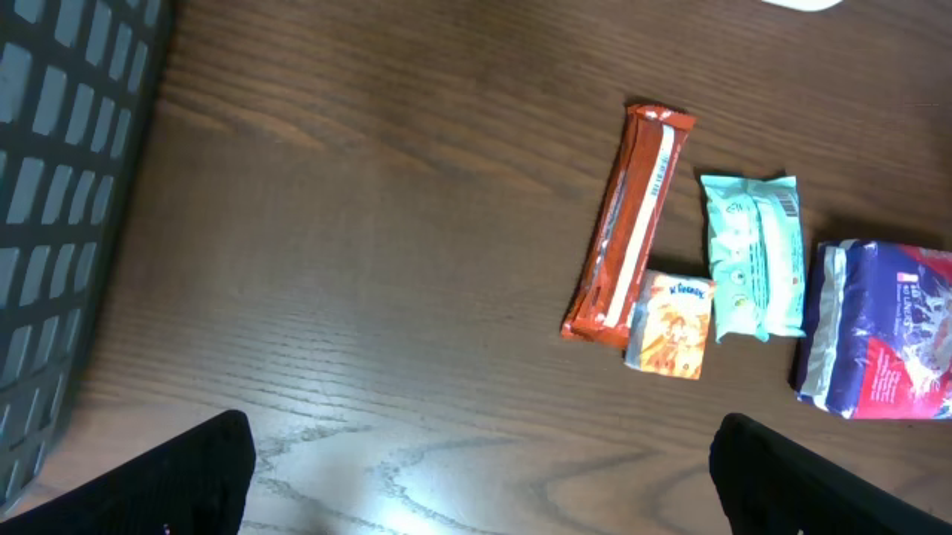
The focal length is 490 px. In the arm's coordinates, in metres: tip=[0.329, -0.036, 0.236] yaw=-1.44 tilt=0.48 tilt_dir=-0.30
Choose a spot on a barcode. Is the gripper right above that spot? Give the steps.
Barcode: at (784, 198)
Spot straight below the gripper: (400, 309)
Error right in the image ~ 0.264 m
Error up in the image ~ 0.080 m
Image right, in the arm's axes = (cos(yaw), sin(yaw)) = (cos(-1.44), sin(-1.44)) = (0.130, -0.991)
Image up, in the arm's axes = (-sin(yaw), cos(yaw)) = (0.991, 0.130)
Move = error right * image right + error up * image up = 0.264 * (0.130, -0.991) + 0.080 * (0.991, 0.130) = (0.114, -0.251) m
Target = tip + move = (0.329, -0.036) + (0.114, -0.251) = (0.443, -0.287) m
Length of the move = sqrt(0.114**2 + (-0.251)**2) = 0.276 m
Lined up (within 0.02 m)? 0.276 >= 0.02, so no
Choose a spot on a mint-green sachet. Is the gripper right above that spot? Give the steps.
Mint-green sachet: at (754, 237)
Spot straight below the gripper: (400, 309)
Error right in the image ~ 0.246 m
Error up in the image ~ 0.053 m
Image right, in the arm's axes = (cos(yaw), sin(yaw)) = (cos(-1.44), sin(-1.44)) = (0.130, -0.991)
Image up, in the arm's axes = (-sin(yaw), cos(yaw)) = (0.991, 0.130)
Move = error right * image right + error up * image up = 0.246 * (0.130, -0.991) + 0.053 * (0.991, 0.130) = (0.085, -0.237) m
Target = tip + move = (0.329, -0.036) + (0.085, -0.237) = (0.414, -0.273) m
Length of the move = sqrt(0.085**2 + (-0.237)**2) = 0.252 m
Lined up (within 0.02 m)? 0.252 >= 0.02, so no
